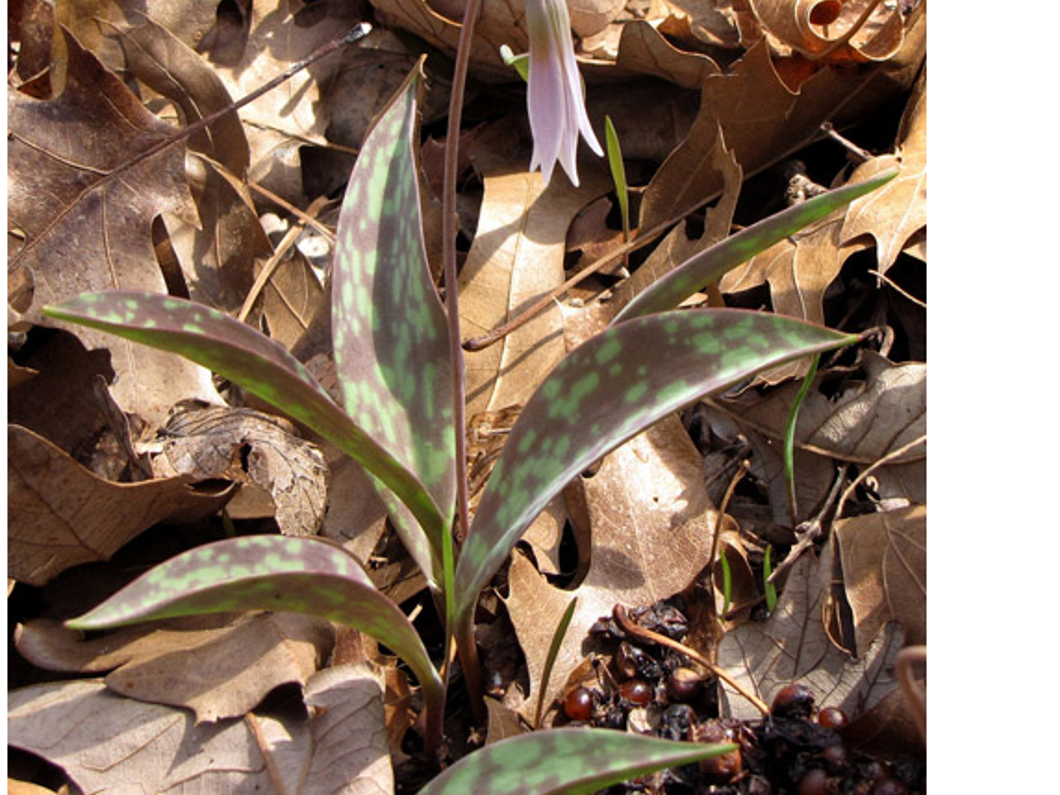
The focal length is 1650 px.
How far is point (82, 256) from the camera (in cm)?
33.3
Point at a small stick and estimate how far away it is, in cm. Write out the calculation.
Location: (564, 288)
Endpoints: (467, 351), (679, 217)
Apparent size = √((679 − 467)² + (351 − 217)²) = 251 px
Actual size ≈ 5.0 cm
Depth = focal length × actual size ÷ apparent size = 1650 × 5.0 ÷ 251 = 32.9 cm
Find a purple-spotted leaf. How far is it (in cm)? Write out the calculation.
Location: (391, 304)
Endpoints: (410, 545), (414, 67)
Apparent size = √((414 − 410)² + (545 − 67)²) = 478 px
Actual size ≈ 8.6 cm
Depth = focal length × actual size ÷ apparent size = 1650 × 8.6 ÷ 478 = 29.7 cm
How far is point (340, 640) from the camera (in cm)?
29.1
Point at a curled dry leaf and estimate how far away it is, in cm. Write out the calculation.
Location: (189, 658)
Endpoints: (19, 651), (323, 658)
Apparent size = √((323 − 19)² + (658 − 651)²) = 304 px
Actual size ≈ 5.2 cm
Depth = focal length × actual size ÷ apparent size = 1650 × 5.2 ÷ 304 = 28.2 cm
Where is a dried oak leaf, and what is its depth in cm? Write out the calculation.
Location: (97, 215)
Endpoints: (67, 37), (149, 419)
Apparent size = √((149 − 67)² + (419 − 37)²) = 391 px
Actual size ≈ 7.9 cm
Depth = focal length × actual size ÷ apparent size = 1650 × 7.9 ÷ 391 = 33.3 cm
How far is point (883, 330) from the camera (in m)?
0.33
